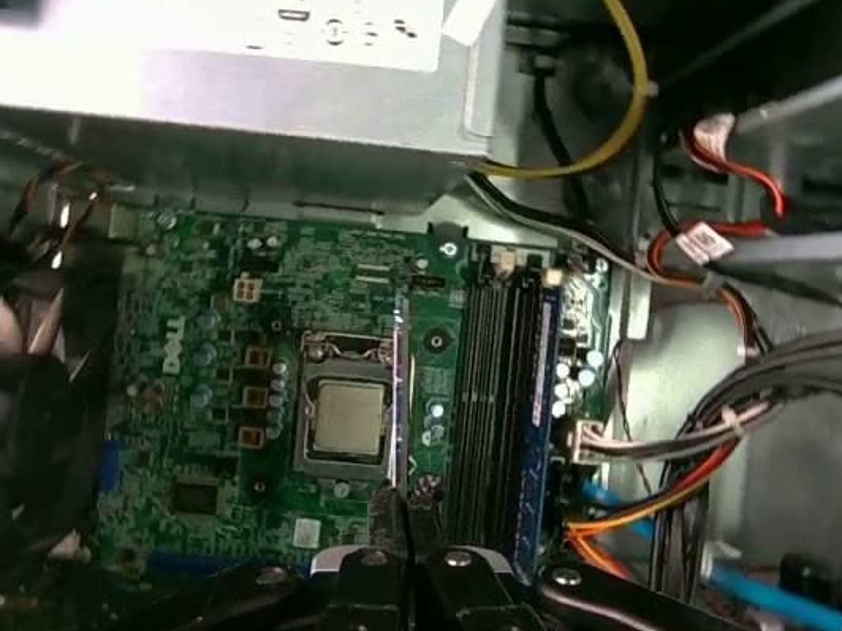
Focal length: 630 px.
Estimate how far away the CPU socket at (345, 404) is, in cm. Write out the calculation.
Actual size ≈ 5.6 cm
Edge pixels: (340, 478), (349, 357)
Size in the image = sqrt((349 - 340)^2 + (478 - 357)^2) = 121 px
Depth = focal length * actual size / size in the image = 630 * 5.6 / 121 = 29.2 cm
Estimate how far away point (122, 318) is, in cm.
29.1
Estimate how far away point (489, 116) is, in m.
0.153
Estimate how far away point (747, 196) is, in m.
0.305
